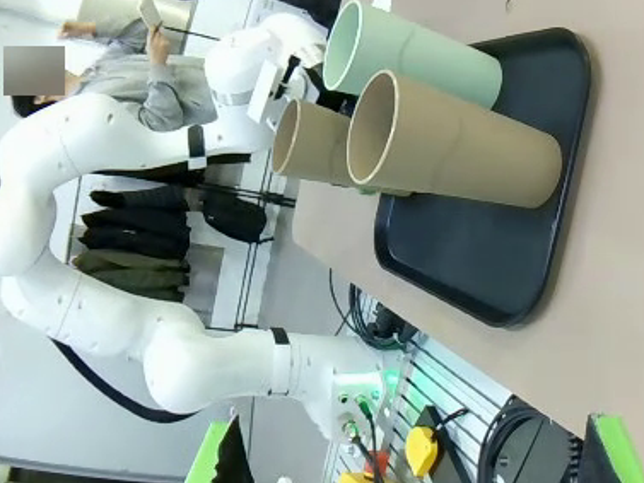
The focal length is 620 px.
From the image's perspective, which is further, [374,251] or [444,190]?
[374,251]

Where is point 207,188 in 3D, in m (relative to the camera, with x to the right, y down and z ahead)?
(-0.797, -0.366, 4.255)

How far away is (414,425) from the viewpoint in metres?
0.912

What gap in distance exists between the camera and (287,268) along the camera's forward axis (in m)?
4.104

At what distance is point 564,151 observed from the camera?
473 mm

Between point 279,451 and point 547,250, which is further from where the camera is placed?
point 279,451

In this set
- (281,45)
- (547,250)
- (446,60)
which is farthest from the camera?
(281,45)

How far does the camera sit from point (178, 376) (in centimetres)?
90.3

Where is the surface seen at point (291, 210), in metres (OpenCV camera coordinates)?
(-0.216, -0.213, 4.298)

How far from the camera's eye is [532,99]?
0.524 m

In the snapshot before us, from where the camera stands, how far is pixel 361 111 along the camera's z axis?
1.602 feet

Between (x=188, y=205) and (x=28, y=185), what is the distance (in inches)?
138.20

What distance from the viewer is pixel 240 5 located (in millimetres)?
4043

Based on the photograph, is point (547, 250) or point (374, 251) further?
point (374, 251)

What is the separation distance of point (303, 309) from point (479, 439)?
2956 mm

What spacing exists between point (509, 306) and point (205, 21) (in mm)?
3959

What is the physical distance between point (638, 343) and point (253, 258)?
13.949ft

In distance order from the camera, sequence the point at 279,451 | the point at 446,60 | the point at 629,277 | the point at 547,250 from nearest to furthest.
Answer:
the point at 629,277 → the point at 547,250 → the point at 446,60 → the point at 279,451

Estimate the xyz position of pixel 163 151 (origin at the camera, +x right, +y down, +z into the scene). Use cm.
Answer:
(-22.9, -12.9, 86.8)

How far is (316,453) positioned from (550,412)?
2.936 metres

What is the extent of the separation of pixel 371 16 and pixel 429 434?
0.566m

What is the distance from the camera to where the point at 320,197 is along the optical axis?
1.055m

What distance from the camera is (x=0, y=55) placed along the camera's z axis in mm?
3722
